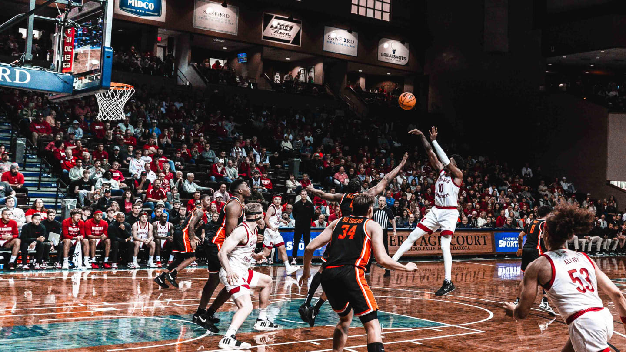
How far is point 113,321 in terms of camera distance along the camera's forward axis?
7.97 m

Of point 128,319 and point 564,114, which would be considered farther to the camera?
point 564,114

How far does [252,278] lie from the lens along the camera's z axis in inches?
287

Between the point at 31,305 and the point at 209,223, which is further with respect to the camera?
the point at 209,223

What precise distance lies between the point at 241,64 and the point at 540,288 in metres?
22.1

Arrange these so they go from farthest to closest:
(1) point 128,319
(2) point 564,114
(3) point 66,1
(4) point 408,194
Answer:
(2) point 564,114 → (4) point 408,194 → (3) point 66,1 → (1) point 128,319

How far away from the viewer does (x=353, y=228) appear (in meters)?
5.72

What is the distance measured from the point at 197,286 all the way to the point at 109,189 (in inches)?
193

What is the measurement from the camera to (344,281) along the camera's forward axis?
18.0 ft

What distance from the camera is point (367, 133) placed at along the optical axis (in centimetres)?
2862

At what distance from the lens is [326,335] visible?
753cm

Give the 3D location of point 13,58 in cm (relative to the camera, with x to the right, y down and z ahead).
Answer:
(-1052, -411, 2152)

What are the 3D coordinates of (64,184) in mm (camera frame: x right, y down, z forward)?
(-6644, 239, 16422)

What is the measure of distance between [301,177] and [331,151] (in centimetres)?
295

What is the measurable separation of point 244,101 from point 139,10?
5789mm

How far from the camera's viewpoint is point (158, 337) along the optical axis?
23.3 ft

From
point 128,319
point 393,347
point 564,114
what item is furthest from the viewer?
point 564,114

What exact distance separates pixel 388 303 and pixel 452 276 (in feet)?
17.1

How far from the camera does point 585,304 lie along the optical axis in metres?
4.38

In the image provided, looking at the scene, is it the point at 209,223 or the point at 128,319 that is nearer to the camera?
the point at 128,319

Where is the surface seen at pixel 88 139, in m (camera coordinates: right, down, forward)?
(-6.91, -1.12, 18.86)

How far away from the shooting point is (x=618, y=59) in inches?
1204

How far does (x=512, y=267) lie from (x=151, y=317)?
41.1 feet
